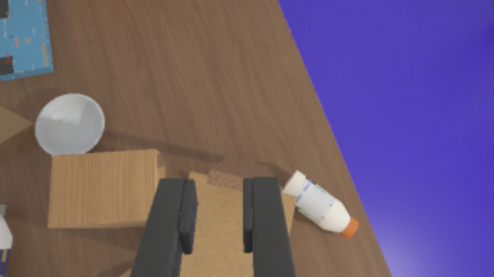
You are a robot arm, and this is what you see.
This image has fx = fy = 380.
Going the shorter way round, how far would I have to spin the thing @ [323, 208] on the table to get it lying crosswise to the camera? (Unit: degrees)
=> 37 deg
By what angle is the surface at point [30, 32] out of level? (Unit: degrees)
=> 0 deg
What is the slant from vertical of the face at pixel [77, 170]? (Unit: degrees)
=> 90 deg
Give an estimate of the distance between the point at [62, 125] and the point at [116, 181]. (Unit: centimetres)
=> 28.7 cm
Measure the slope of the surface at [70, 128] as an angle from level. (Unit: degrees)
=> 0 deg
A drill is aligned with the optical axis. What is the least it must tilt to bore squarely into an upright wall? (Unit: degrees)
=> 77 deg
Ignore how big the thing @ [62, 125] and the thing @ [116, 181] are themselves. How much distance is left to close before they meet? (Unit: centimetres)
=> 5.6 cm
